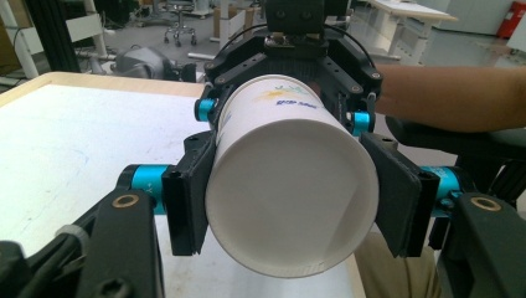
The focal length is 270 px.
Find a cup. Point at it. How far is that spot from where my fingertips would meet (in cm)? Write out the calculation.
Where the fingertips would meet: pixel (287, 163), depth ≈ 11.2 cm
Cup: pixel (293, 188), depth ≈ 8.2 cm
Ahead = object depth − fingertip depth = 8.2 − 11.2 = -3.0 cm
Right of the fingertips ≈ -0.1 cm
Down from the fingertips ≈ 0.6 cm
Total distance = √(ahead² + right² + down²) = √((-3.0)² + (-0.1)² + 0.6²) = 3.1 cm
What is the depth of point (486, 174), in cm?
38.6
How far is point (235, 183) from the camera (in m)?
0.081
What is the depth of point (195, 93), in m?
0.549
